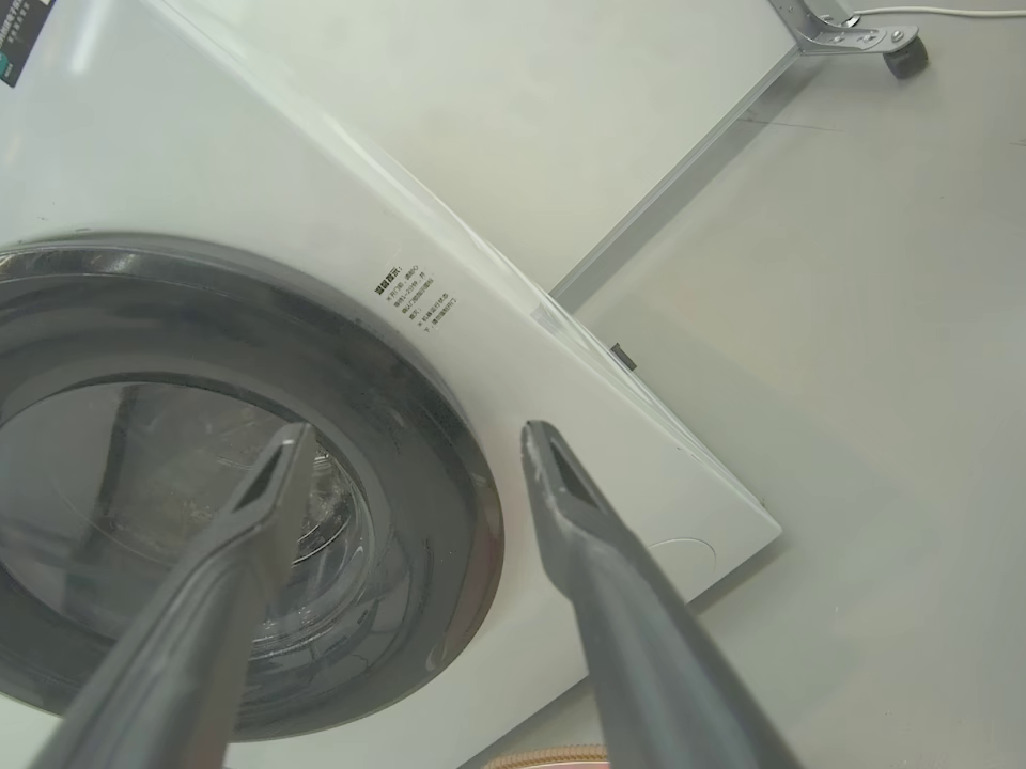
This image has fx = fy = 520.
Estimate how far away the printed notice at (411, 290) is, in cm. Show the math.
Real size ≈ 4.8 cm
Opposite edges: (388, 272), (445, 316)
Apparent size = √((445 - 388)² + (316 - 272)²) = 72 px
Depth = focal length × real size / apparent size = 520 × 4.8 / 72 = 34.7 cm
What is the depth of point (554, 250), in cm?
97.4
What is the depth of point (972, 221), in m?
0.538
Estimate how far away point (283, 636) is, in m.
0.504
